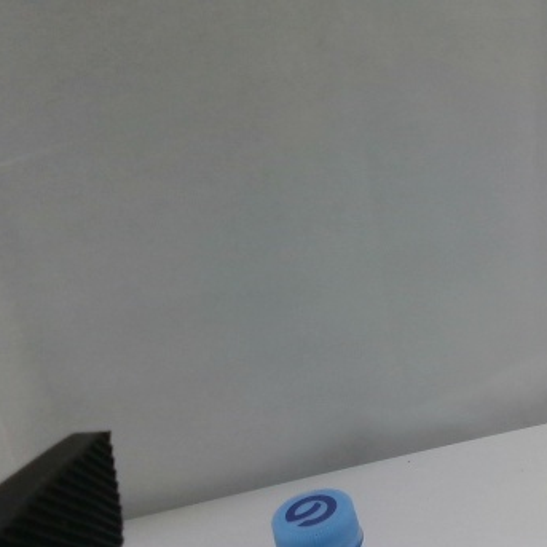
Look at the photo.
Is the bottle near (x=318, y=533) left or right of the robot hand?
Left!
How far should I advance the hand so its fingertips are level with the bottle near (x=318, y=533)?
Looks like 0.117 meters.
